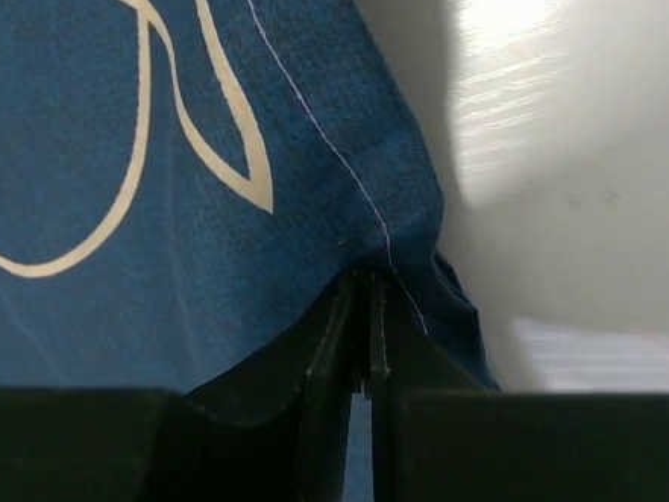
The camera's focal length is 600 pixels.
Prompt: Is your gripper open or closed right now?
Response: Closed, or nearly so

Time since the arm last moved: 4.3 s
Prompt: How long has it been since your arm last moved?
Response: It has been 4.3 seconds since my arm last moved.

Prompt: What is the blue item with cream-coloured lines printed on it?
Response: It is a piece of blue cloth with a line of stitching near its edge.

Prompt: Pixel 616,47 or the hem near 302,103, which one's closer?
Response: pixel 616,47

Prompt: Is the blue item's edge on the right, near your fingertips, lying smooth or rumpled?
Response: Rumpled

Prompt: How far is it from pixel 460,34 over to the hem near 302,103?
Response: about 3.6 centimeters

